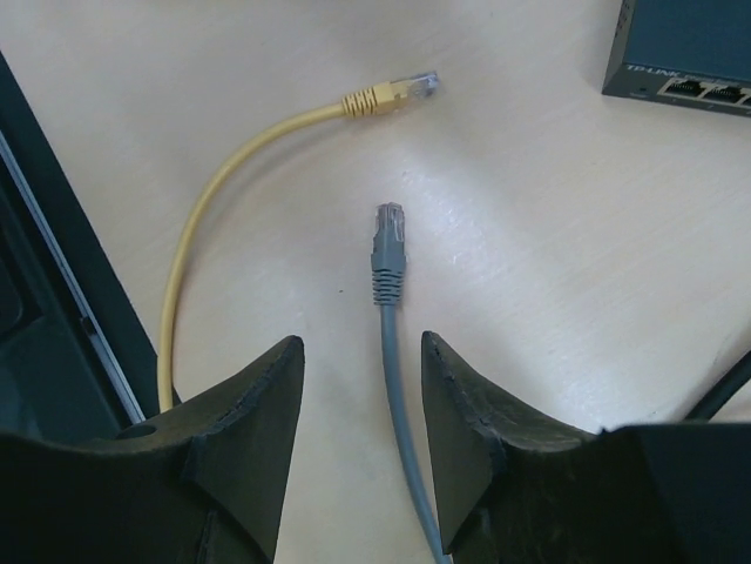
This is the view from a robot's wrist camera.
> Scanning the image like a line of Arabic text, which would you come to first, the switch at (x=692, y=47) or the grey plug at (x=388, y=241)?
the switch
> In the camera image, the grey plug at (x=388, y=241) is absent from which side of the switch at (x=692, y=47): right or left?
right
